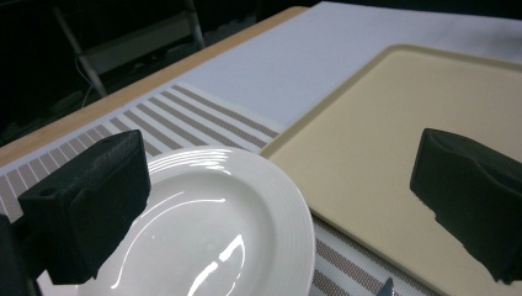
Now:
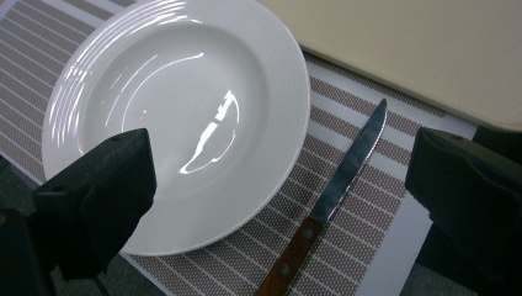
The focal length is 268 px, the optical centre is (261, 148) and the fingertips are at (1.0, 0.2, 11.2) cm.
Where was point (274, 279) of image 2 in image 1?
out of view
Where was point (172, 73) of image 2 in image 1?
[192, 210]
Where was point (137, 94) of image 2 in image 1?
[154, 222]
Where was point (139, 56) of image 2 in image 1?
[169, 189]
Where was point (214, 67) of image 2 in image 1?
[231, 213]
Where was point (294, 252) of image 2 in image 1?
out of view
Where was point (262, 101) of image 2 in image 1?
[268, 254]
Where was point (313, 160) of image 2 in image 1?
out of view
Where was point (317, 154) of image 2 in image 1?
out of view
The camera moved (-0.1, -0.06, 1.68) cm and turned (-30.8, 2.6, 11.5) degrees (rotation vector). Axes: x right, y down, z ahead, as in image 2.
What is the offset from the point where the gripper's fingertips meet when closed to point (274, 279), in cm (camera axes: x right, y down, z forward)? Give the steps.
In image 1: out of view, so can't triangulate
Estimated depth ≈ 17.7 cm
Right of the camera = (x - centre x) · depth / focal length = (274 - 261) · 17.7 / 268 = 0.9 cm
Down from the camera = (y - centre y) · depth / focal length = (279 - 148) · 17.7 / 268 = 8.7 cm
From the fingertips = (right, down, depth) - fingertips = (0.9, 8.7, 17.7) - (1.0, 0.2, 11.2) = (-0.1, 8.5, 6.5) cm
Would closing now pinch that exact spot? no
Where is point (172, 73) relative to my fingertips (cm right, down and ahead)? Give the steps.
In image 1: (192, 210)
Lens distortion: small
With the camera's turn undone = (192, 210) rotated by (30.8, -2.6, -11.5) degrees = (177, 77)
Disparity in x = 177 - 172 = 5 px, too small to triangulate
Estimated depth ≈ 23.7 cm
Right of the camera = (x - centre x) · depth / focal length = (172 - 261) · 23.7 / 268 = -7.9 cm
Down from the camera = (y - centre y) · depth / focal length = (73 - 148) · 23.7 / 268 = -6.6 cm
From the fingertips = (right, down, depth) - fingertips = (-7.9, -6.6, 23.7) - (1.0, 0.2, 11.2) = (-8.9, -6.8, 12.5) cm
Would closing now pinch that exact spot? no
